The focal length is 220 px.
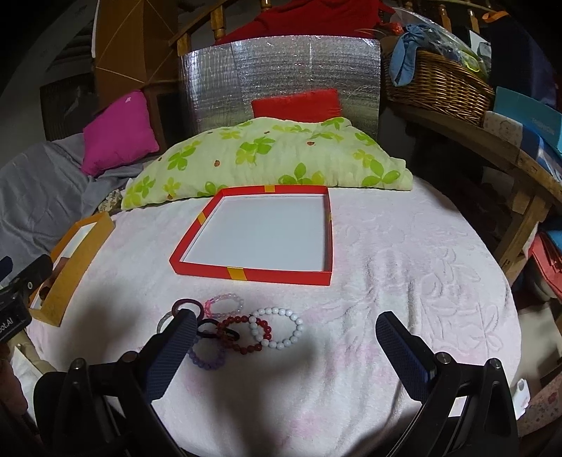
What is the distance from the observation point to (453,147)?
2.269ft

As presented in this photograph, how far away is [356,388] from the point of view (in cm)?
20.1

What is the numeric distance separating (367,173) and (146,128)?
884 mm

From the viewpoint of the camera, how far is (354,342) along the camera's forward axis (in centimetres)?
24.0

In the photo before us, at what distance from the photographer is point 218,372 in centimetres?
22.4

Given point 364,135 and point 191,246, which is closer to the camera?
point 191,246

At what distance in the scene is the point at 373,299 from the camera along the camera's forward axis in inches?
11.25

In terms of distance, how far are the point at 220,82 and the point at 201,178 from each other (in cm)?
70.7

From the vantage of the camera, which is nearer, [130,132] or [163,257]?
[163,257]

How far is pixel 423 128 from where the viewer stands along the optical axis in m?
0.820

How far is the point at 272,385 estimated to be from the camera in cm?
21.2

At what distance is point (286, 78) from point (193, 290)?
100.7 cm

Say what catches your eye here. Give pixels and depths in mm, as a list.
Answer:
- shallow red cardboard tray [281,276]: 308 mm
- pale pink embossed towel [404,260]: 342 mm

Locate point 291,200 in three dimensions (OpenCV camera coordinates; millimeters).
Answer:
(15, -110, 491)

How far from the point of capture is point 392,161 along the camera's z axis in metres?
0.516

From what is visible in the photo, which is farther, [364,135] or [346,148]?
[364,135]

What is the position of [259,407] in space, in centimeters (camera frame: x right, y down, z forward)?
(-2.8, 17.8, 19.2)

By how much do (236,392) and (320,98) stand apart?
3.519ft
